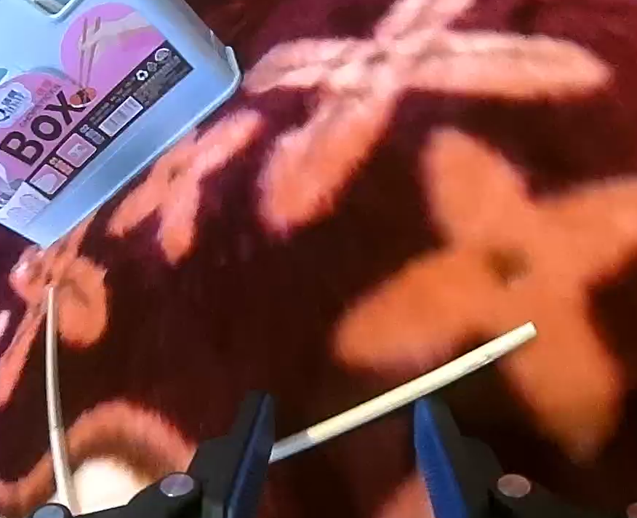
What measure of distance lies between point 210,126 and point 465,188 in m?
0.145

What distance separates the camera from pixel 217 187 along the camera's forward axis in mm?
198

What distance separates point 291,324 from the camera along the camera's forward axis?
0.479ft

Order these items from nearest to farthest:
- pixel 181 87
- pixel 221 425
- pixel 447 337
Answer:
1. pixel 447 337
2. pixel 221 425
3. pixel 181 87

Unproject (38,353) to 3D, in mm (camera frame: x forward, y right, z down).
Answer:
(221, -166, 52)

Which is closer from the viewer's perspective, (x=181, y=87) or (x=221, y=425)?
(x=221, y=425)

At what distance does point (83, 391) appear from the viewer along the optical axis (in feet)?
0.609

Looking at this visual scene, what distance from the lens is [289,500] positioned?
12.1 centimetres

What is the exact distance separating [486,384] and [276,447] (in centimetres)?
6.6

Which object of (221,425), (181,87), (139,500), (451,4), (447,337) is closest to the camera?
(139,500)

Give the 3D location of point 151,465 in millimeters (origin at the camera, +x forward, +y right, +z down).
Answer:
(149, -65, 78)

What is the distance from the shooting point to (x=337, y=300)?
0.464ft

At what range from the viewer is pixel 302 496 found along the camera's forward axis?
0.392ft

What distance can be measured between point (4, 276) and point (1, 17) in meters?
0.223

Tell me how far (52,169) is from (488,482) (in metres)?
0.267

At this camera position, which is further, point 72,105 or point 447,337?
point 72,105

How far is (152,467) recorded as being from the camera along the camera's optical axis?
0.149 meters

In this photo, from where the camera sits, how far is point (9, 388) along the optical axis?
22.6 cm

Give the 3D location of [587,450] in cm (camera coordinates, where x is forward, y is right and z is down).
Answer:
(8.9, 6.7, 4.7)

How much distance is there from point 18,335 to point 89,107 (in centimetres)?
15.6

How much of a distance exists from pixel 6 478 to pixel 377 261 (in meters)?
0.249

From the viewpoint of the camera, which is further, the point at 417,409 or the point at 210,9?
the point at 210,9

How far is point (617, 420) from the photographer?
8.8 cm
